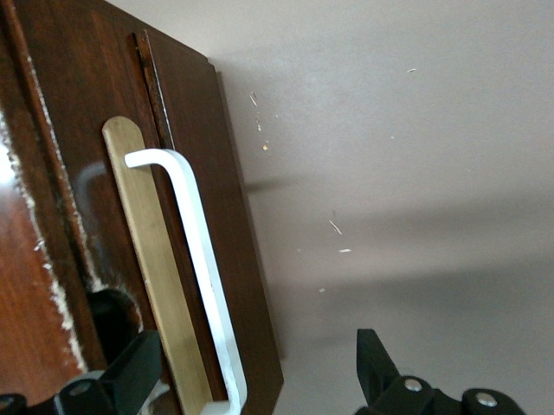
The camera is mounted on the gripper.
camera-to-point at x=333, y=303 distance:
33.2 centimetres
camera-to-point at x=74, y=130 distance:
15.2 centimetres
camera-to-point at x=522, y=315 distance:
29.1 centimetres
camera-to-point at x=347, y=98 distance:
29.2 centimetres
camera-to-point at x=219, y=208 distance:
27.0 centimetres
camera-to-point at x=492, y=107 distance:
26.6 centimetres
